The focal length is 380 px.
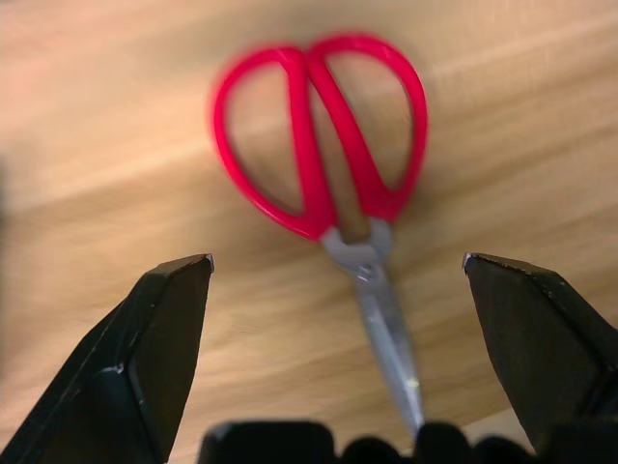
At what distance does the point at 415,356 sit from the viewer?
0.144 metres

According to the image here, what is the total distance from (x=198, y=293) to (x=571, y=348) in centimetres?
7.8

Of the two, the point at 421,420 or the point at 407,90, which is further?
the point at 407,90

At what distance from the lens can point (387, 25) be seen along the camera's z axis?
171 mm

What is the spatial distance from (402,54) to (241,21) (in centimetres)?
7.3

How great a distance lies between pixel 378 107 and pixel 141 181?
10.4 cm

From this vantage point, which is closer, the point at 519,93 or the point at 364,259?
the point at 364,259

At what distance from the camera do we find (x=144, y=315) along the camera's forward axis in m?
0.068

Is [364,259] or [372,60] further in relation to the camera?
[372,60]

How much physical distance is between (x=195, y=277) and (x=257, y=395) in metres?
0.070

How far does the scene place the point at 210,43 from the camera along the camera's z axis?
16.8cm

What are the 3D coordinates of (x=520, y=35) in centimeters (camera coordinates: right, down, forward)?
(9.7, -9.1, 17.1)

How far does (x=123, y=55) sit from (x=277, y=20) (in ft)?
0.231

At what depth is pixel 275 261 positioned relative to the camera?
15.0 centimetres

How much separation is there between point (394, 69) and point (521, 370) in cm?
12.8

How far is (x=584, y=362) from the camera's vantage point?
0.205 feet

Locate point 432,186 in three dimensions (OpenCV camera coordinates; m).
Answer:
(0.051, -0.020, 0.157)

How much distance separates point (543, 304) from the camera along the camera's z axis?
2.83 inches

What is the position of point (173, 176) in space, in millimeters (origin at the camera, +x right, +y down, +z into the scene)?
(-56, -24, 156)

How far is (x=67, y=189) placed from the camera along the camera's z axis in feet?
0.509

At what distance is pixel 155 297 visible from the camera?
2.84 inches
